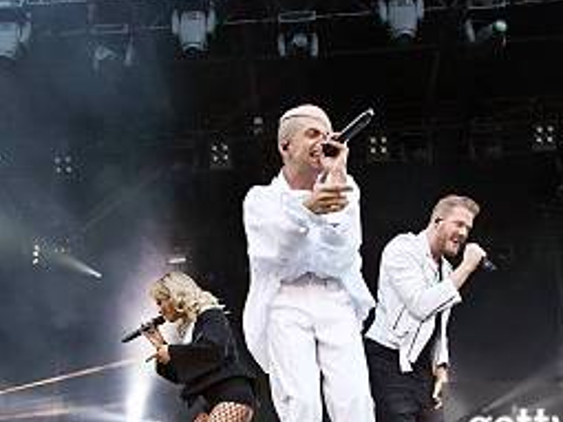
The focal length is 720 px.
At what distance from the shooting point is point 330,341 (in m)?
2.51

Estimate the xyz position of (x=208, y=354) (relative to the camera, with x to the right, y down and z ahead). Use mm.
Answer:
(-380, 759, 3755)

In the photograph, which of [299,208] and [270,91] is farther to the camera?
[270,91]

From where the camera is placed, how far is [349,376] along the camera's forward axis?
2.47 meters

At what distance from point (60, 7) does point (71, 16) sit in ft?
0.48

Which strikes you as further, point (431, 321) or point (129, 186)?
point (129, 186)

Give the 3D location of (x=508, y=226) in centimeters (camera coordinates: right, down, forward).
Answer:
(422, 30, 1322)

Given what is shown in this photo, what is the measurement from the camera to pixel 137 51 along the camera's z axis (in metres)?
8.94

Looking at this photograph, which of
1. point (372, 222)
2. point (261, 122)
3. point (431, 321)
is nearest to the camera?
point (431, 321)

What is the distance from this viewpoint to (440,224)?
11.2ft

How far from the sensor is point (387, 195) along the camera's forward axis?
12.8 meters

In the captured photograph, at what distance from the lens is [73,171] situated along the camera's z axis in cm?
1128

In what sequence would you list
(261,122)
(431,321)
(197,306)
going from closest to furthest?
1. (431,321)
2. (197,306)
3. (261,122)

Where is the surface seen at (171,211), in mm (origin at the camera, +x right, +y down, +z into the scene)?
(-1950, 38, 13094)

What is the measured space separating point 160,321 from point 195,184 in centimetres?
853

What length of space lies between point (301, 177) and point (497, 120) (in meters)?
8.35

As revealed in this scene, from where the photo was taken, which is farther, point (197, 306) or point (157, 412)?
point (157, 412)

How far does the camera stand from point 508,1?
790cm

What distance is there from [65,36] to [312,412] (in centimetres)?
689

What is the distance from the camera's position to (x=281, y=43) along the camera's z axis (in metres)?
8.20

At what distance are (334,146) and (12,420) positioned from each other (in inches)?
629

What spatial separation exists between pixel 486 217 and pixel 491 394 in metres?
3.29

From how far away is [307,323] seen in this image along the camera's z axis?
2.52 metres
